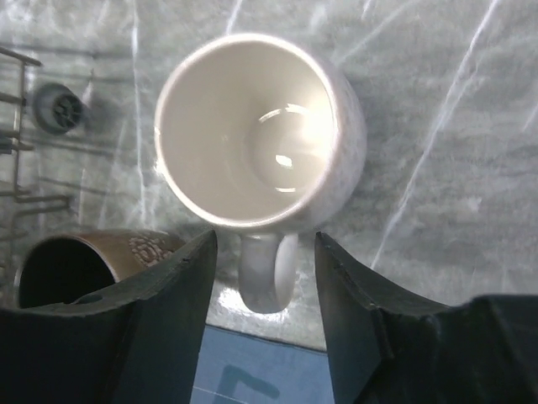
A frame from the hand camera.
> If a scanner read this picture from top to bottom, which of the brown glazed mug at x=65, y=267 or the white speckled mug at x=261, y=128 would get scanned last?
the brown glazed mug
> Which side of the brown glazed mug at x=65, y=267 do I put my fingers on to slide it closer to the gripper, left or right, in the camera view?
left
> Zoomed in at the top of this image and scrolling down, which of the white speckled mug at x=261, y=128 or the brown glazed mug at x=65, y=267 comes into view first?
the white speckled mug
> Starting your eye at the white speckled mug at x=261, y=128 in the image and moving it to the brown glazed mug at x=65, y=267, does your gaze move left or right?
left
